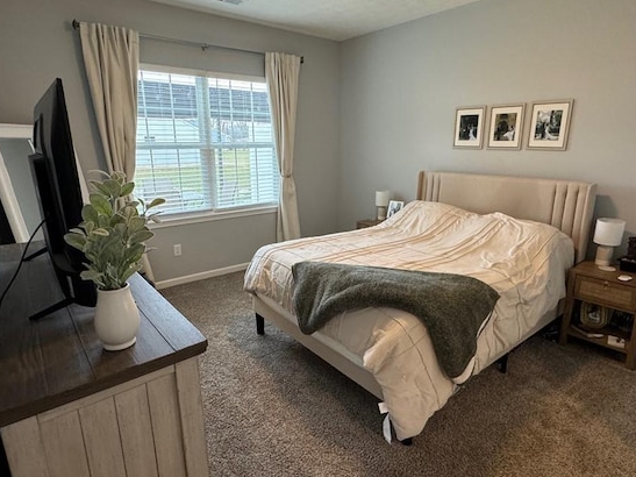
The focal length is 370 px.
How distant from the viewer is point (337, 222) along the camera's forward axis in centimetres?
520

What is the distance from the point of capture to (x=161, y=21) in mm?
3407

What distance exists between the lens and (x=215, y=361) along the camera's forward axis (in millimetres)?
2609

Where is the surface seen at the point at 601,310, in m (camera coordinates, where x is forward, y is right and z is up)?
(2.64, 2.02, -0.51)

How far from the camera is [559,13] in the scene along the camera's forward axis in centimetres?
284

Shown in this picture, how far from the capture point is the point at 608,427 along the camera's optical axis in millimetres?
1950

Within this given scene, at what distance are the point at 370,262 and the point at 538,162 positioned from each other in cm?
180

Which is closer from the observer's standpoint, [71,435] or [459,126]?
[71,435]

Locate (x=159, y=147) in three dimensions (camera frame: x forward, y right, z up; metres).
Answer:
(3.67, -1.55, 0.90)

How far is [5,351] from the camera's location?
1090 mm

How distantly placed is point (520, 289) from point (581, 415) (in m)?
0.73

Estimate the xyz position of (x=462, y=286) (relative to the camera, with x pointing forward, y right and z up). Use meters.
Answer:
(1.99, 0.77, -0.26)

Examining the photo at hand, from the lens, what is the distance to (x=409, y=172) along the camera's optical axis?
4155 mm

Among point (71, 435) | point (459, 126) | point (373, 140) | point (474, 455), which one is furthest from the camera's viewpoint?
point (373, 140)

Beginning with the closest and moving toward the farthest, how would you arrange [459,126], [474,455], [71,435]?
[71,435] < [474,455] < [459,126]

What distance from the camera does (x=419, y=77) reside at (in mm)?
3892

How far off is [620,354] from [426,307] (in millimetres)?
1866

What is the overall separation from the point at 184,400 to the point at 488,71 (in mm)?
3559

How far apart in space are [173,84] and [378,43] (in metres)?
2.29

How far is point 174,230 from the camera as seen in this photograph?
12.7 ft

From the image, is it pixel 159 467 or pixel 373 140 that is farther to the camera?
pixel 373 140

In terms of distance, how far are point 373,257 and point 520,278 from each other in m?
0.94

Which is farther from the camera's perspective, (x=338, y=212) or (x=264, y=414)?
(x=338, y=212)
